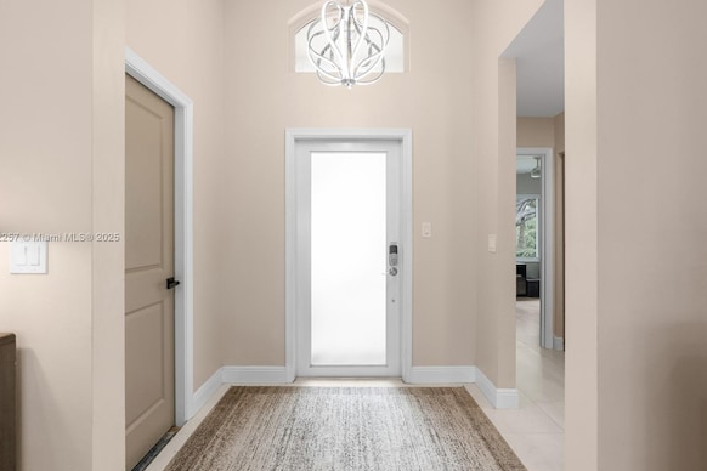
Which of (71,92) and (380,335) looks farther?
(380,335)

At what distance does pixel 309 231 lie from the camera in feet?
11.8

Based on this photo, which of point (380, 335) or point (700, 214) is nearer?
point (700, 214)

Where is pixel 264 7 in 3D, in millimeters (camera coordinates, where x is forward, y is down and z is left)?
(3462, -1812, 710)

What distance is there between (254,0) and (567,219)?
2.96 m

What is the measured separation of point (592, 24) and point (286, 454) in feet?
8.09

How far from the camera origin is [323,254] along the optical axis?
3.61m

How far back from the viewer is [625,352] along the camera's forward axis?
1.59 meters

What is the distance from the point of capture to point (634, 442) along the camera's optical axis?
160 cm

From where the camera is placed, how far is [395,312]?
360 centimetres

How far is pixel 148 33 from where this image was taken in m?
2.25

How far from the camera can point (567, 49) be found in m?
1.83

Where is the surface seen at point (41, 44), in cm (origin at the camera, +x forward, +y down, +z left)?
(135, -60, 97)

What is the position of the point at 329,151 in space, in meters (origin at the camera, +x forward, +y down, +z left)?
(3.57, -0.69, 0.19)

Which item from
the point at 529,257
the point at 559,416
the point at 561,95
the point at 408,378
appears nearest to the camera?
the point at 559,416

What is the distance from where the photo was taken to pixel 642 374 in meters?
1.59

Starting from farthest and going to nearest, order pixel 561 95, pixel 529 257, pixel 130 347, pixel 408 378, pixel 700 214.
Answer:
pixel 529 257
pixel 561 95
pixel 408 378
pixel 130 347
pixel 700 214

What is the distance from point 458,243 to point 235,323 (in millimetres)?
1916

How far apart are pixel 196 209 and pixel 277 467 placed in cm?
167

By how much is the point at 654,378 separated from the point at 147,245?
2423mm

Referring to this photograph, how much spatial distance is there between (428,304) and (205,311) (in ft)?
5.60

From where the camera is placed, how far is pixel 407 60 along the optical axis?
11.5 ft

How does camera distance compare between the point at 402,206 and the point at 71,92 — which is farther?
the point at 402,206
